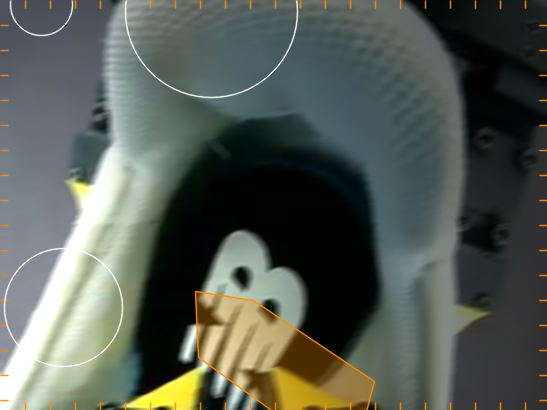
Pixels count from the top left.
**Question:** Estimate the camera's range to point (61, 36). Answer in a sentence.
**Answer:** The distance from the camera to point (61, 36) comes out to 7.1 inches.

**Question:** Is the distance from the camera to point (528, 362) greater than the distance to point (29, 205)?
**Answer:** No.

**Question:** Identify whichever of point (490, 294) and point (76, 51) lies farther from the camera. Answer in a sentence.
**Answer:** Between point (490, 294) and point (76, 51), the more distant from the lens is point (76, 51).

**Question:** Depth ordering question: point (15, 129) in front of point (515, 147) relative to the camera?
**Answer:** No.

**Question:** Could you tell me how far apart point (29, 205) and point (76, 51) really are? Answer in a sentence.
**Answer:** As the crow flies, point (29, 205) to point (76, 51) is 3.5 inches.

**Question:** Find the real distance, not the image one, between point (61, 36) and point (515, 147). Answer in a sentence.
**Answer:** Point (61, 36) and point (515, 147) are 8.8 inches apart.

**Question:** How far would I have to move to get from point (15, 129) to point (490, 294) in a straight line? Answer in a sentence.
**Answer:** Between point (15, 129) and point (490, 294), the distance is 8.6 inches.

